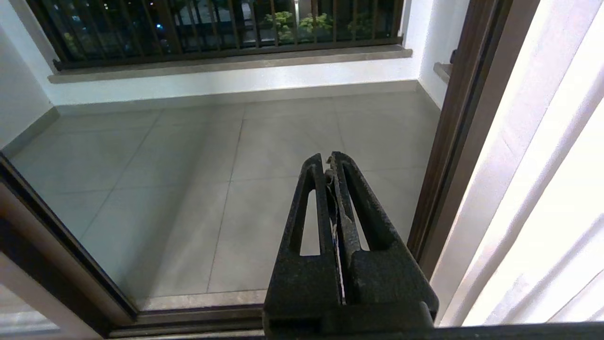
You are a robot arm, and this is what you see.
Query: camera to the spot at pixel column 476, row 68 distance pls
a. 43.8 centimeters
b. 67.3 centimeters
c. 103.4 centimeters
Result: a
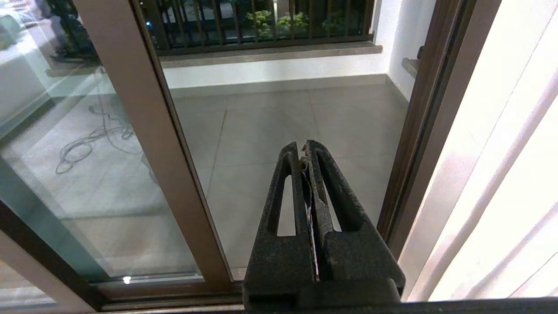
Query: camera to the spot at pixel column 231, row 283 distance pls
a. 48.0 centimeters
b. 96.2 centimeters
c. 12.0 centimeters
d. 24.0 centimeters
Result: b
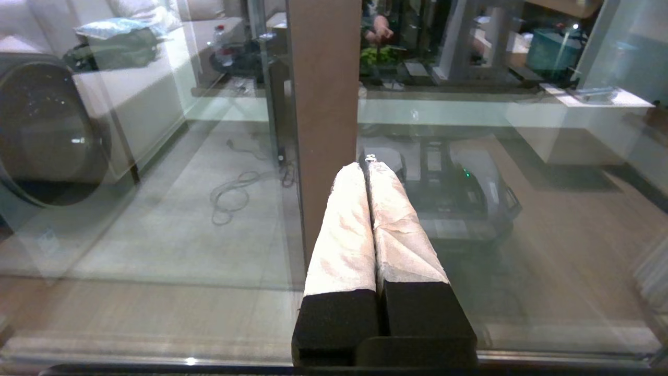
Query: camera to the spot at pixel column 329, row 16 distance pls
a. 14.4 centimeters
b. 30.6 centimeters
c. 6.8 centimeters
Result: b
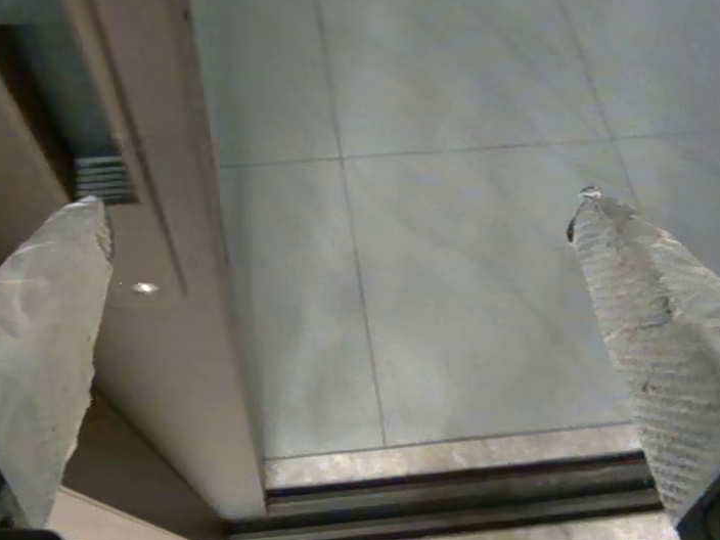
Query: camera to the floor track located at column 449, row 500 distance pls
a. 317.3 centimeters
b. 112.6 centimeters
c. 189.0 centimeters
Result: b
